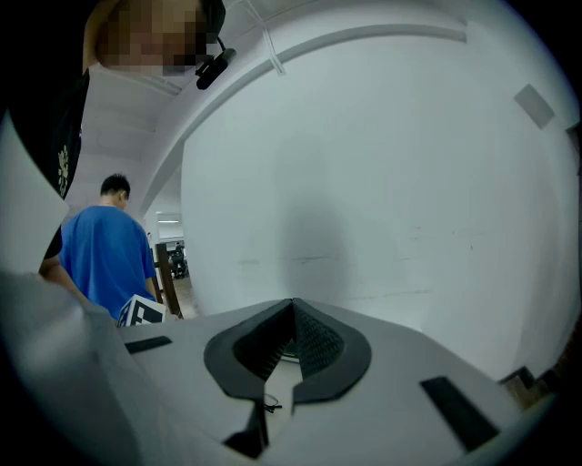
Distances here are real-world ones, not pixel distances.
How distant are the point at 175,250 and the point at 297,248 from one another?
5.732 metres

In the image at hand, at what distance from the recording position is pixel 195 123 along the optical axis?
791 millimetres

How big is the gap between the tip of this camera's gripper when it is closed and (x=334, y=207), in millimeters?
375

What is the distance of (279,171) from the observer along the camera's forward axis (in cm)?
51.2

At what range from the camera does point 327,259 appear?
44.8 cm

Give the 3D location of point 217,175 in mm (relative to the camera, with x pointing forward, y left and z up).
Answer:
(684, 424, 315)

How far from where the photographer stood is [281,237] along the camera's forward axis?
0.521 metres

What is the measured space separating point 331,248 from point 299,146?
395 millimetres

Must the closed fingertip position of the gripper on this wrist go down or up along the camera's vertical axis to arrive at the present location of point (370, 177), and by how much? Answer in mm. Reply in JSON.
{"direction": "up", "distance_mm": 221}

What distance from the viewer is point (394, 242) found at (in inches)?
14.01

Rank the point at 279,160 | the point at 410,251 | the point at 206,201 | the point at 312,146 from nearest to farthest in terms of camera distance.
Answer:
the point at 410,251
the point at 312,146
the point at 279,160
the point at 206,201

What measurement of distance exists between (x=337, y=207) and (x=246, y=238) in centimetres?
40.6

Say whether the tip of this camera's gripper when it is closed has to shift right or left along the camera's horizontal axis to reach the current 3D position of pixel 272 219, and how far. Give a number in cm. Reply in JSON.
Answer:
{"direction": "left", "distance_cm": 7.6}

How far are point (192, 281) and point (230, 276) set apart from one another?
0.530 meters

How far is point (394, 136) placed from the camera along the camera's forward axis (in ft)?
1.075

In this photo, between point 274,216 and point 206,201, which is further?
point 206,201

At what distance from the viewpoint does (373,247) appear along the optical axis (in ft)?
1.259

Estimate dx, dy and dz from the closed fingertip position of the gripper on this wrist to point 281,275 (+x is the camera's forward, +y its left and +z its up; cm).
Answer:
(42.4, 4.0, -12.2)

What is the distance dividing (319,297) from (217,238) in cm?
59.6

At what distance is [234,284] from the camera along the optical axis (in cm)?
66.2

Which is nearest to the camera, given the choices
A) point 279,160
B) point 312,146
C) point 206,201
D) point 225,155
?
point 312,146

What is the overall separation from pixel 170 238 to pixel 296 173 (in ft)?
16.588

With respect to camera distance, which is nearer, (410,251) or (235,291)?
(410,251)

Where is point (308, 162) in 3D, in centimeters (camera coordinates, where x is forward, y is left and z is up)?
(45.9, -5.5, 24.6)

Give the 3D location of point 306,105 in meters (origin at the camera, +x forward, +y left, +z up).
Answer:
(0.445, -0.056, 0.518)

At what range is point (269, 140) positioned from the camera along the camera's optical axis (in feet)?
1.729

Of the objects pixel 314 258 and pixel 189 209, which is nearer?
pixel 314 258
